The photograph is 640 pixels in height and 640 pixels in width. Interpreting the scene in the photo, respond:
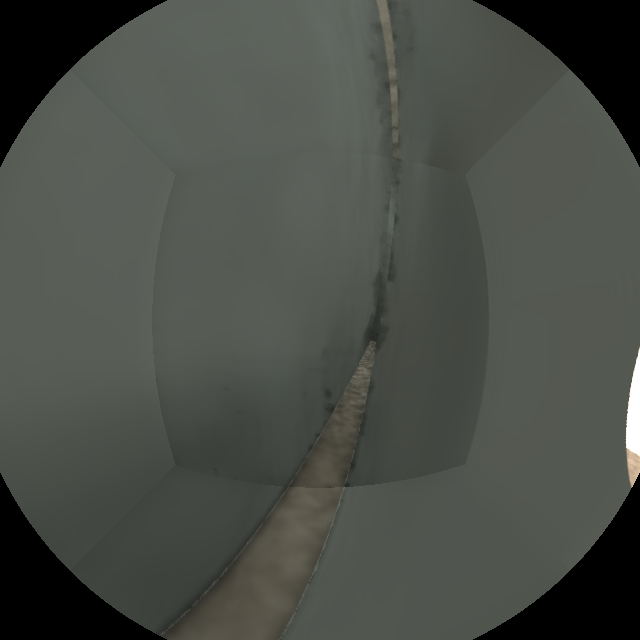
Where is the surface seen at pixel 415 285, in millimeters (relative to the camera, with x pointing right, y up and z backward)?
(58, 21, -121)

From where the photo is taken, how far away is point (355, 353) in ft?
4.030

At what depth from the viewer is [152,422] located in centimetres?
8.4

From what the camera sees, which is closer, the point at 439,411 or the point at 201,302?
the point at 439,411

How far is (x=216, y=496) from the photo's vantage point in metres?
0.139

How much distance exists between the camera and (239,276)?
5.78 inches

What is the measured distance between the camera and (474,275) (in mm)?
35

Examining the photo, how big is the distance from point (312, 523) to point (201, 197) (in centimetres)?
49.0

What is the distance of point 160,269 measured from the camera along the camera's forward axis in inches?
3.26

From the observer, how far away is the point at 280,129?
136 mm

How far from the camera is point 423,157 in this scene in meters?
0.104

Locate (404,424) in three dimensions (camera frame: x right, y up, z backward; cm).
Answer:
(3.3, -4.0, -7.1)

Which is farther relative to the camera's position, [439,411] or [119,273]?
[119,273]

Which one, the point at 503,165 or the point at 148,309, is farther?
the point at 148,309

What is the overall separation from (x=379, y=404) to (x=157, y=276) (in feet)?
0.706

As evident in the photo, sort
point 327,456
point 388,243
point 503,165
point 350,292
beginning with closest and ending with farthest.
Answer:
point 503,165
point 327,456
point 350,292
point 388,243

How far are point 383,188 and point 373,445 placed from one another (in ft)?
6.089

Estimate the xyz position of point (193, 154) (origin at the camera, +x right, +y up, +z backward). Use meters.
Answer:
(-0.068, 0.089, -0.076)

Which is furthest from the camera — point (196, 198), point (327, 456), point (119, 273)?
point (327, 456)

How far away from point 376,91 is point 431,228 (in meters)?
1.250

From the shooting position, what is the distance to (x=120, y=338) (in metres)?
0.066

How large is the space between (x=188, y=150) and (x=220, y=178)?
1.21 inches

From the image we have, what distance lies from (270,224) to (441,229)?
0.145 m
